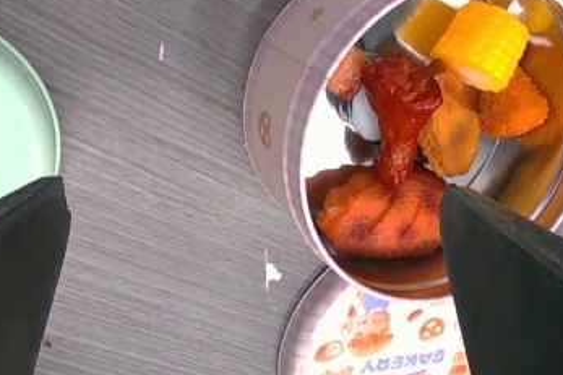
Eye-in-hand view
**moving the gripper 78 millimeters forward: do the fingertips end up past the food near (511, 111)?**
No.

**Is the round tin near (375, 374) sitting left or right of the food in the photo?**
left

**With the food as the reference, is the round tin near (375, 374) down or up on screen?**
down

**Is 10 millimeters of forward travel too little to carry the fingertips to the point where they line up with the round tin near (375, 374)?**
Yes.

